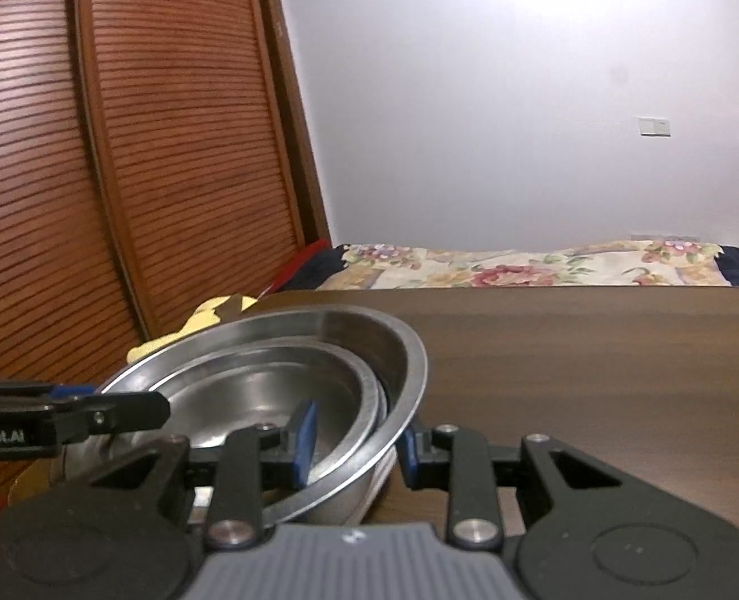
By my estimate, the large bowl seen at (409, 359) is 5.9 inches from the camera.
The camera's distance to point (466, 244) comes out to 89.8 inches.
Of the slatted wardrobe seen at (72, 168) and point (469, 199), the shallower in depth is the slatted wardrobe seen at (72, 168).
As the crow flies, the smaller bowl seen at (263, 387) to the large bowl seen at (409, 359) is 3.7 inches.
